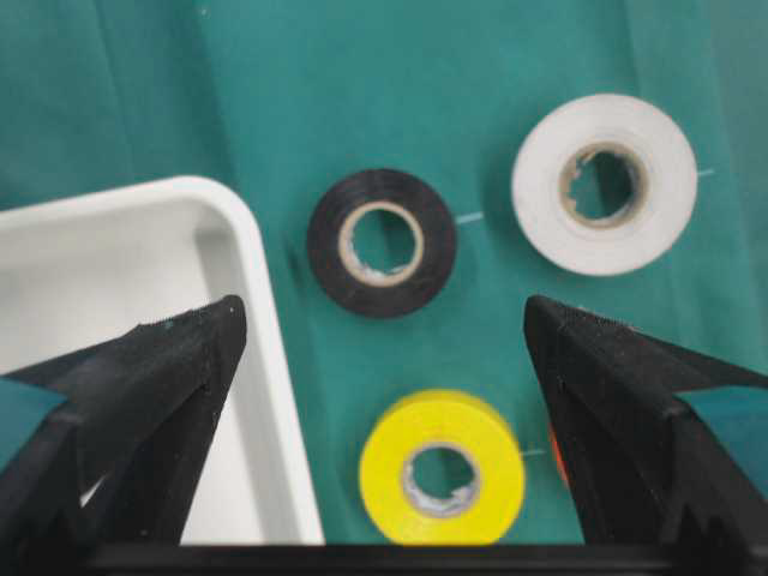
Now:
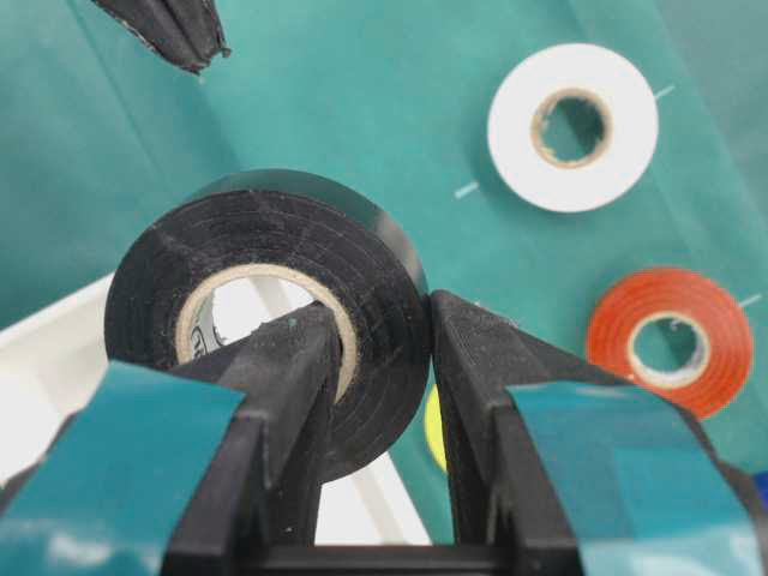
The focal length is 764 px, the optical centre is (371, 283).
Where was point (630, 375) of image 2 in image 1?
hidden
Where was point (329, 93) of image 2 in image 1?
[348, 72]
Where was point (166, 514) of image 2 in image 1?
out of view
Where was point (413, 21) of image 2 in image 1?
[461, 21]
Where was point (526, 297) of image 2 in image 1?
[503, 348]
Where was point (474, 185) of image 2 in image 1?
[479, 215]
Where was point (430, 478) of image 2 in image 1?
[348, 516]
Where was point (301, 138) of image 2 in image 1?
[303, 113]
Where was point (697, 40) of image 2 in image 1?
[749, 129]
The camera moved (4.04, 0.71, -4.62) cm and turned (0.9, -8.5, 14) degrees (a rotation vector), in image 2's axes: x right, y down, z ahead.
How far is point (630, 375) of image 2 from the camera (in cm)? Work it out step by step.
Match in image 1: hidden, so can't triangulate
Depth ≈ 37.2 cm
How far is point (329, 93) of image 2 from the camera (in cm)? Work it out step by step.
Match in image 1: (348, 72)
Lens distortion: small
With the camera's turn undone = (348, 72) rotated by (-0.9, 8.5, -14) degrees = (411, 82)
Disparity in x = 411 - 329 = 82 px
Pixels from centre = 411 - 371 = 40 px
Depth = (focal length * move right - pixels from centre * move ahead) / disparity = (764 * 4.04 - 40 * (-4.62)) / 82 = (3086.56 - (-184.8)) / 82 = 3271.36 / 82 = 39.9 cm
